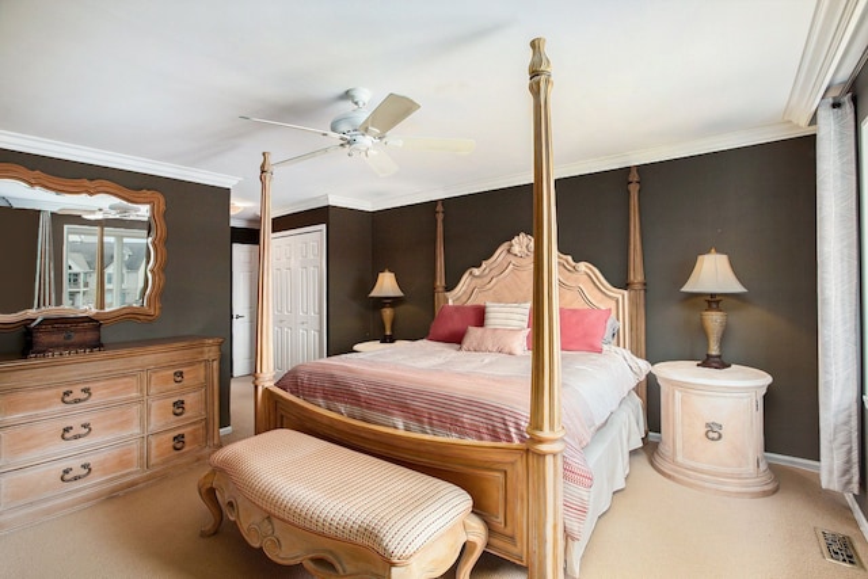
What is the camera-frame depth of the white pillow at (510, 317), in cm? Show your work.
Opposite edges: (484, 315), (529, 316)
Actual size across the line of sight: about 38.2 cm
Apparent size = sqrt((529 - 484)^2 + (316 - 315)^2) = 45 px
Focal length: about 420 px
Depth = focal length * actual size / apparent size = 420 * 38.2 / 45 = 356.5 cm
